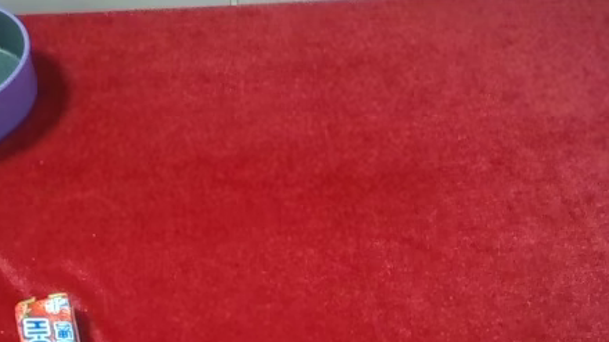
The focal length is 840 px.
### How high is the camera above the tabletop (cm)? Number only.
37.6

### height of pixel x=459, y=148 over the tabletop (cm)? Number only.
0.0

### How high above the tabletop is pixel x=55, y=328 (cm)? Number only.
1.8

